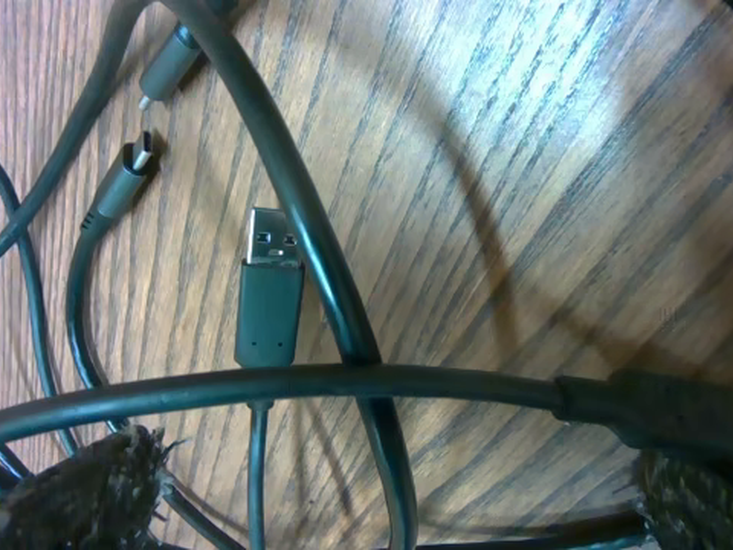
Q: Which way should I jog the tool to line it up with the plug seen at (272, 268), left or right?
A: left
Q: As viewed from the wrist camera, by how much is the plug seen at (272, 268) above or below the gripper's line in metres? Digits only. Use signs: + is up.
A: 0.024
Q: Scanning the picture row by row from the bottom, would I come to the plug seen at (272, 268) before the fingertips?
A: no
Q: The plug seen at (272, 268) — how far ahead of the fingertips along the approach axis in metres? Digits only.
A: 0.034
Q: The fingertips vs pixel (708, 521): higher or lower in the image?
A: higher
